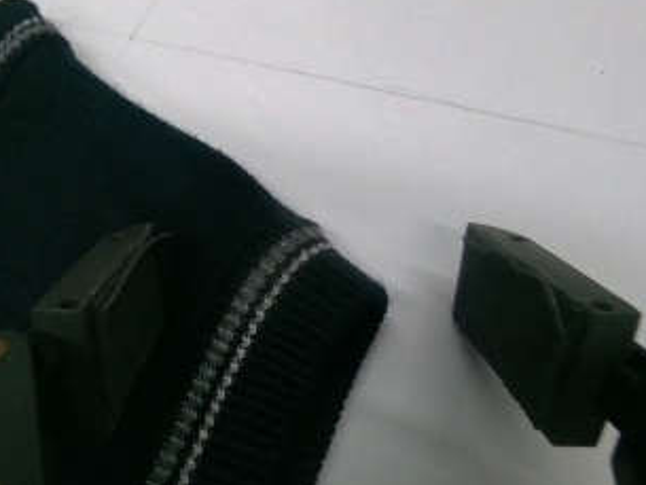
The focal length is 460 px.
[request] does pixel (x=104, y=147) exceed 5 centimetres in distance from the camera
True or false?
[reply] True.
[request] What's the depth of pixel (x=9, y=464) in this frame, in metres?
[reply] 0.046 metres.
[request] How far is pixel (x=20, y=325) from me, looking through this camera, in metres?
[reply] 0.085 metres.
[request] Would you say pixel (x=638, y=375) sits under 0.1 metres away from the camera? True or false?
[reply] True.
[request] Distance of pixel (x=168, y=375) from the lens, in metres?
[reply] 0.081 metres.
